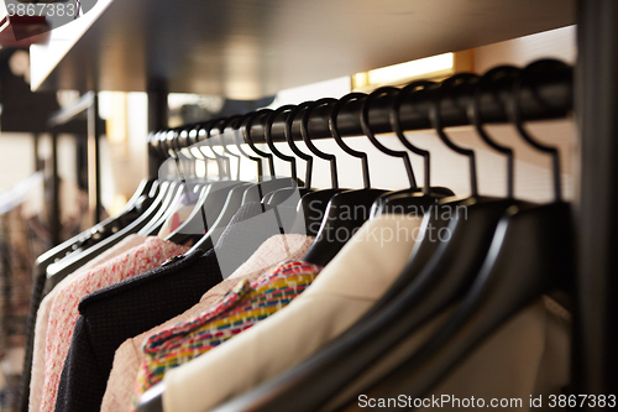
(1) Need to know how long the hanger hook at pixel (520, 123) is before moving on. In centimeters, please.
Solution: approx. 9.6 centimetres
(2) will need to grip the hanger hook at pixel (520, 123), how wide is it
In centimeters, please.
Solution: approx. 5.7 centimetres
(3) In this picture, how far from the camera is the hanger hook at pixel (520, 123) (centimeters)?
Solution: approx. 60.0 centimetres
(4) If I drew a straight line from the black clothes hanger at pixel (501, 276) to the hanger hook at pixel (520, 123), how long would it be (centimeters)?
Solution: approx. 11.6 centimetres
